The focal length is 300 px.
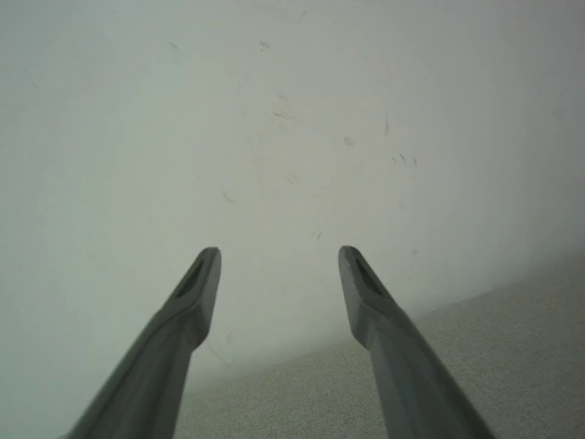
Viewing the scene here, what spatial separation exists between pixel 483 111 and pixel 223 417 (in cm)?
56.7

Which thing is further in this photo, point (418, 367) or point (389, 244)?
point (389, 244)

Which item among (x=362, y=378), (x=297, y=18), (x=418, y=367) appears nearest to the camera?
(x=418, y=367)

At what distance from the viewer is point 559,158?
19.99 inches

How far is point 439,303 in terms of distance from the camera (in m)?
0.550

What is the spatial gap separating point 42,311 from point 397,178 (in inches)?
23.94

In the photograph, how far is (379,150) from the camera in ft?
1.525

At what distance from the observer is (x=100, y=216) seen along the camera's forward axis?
440 mm

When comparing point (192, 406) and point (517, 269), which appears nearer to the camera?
point (192, 406)

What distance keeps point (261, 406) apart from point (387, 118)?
0.422m

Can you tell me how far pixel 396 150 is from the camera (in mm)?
468

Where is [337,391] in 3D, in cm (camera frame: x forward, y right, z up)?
(32.4, 4.8, -18.4)

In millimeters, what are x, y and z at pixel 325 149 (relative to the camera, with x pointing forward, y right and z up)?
(454, 50, 106)

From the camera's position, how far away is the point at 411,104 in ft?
1.481

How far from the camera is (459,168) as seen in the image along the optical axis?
1.605ft

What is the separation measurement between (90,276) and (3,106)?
268mm

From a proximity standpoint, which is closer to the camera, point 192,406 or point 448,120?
point 192,406

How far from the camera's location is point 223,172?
445 millimetres

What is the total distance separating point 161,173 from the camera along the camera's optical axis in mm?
435

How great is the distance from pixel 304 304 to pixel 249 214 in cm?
18.6

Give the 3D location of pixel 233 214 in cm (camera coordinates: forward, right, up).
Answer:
(46.5, -9.3, 0.7)

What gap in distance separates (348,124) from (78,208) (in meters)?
0.419

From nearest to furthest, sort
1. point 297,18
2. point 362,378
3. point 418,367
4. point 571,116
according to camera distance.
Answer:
point 418,367 < point 362,378 < point 297,18 < point 571,116
